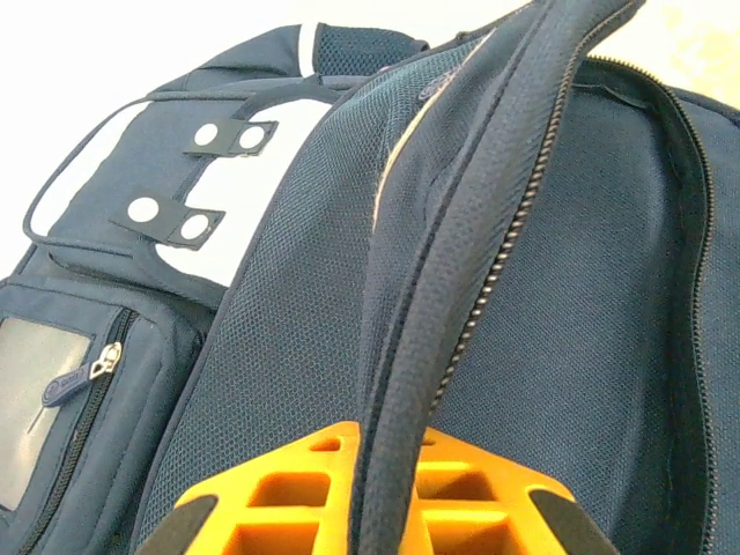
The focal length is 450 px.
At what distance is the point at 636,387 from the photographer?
0.142 meters

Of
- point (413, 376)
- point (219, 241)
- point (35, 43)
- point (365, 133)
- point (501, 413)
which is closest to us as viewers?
point (413, 376)

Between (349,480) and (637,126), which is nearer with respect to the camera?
(349,480)

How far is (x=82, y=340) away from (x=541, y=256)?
0.663 feet

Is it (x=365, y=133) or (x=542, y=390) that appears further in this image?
(x=365, y=133)

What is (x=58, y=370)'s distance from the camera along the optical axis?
0.206 metres

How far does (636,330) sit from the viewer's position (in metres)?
0.147

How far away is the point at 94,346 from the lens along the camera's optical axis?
0.202 metres

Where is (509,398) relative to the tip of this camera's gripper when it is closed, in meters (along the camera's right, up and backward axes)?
(0.043, -0.003, -0.043)

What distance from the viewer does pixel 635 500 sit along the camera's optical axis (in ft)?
0.434

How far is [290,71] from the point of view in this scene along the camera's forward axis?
308mm

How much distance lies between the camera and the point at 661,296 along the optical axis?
0.496ft

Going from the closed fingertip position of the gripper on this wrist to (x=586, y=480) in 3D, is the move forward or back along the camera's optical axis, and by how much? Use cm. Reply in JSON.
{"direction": "forward", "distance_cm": 3.5}

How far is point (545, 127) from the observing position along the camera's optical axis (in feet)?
0.225

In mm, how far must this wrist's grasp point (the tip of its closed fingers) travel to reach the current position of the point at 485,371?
58

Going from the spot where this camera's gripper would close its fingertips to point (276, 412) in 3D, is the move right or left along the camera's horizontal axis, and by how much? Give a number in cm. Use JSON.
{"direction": "left", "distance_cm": 2.7}

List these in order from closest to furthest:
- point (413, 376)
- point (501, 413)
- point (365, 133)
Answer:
1. point (413, 376)
2. point (501, 413)
3. point (365, 133)

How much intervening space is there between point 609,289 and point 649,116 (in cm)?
7.1

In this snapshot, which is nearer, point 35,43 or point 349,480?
point 349,480

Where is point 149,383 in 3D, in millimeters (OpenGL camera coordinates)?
(-87, -44, -180)

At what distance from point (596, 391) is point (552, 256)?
46 millimetres

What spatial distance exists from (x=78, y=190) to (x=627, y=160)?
0.926 ft

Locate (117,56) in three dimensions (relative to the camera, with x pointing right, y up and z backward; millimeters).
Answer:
(-225, 198, -404)

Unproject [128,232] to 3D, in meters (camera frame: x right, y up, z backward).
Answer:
(-0.121, 0.021, -0.229)

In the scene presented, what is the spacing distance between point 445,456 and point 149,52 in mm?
480

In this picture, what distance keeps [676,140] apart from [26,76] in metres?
0.447

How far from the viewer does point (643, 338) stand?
0.147 metres
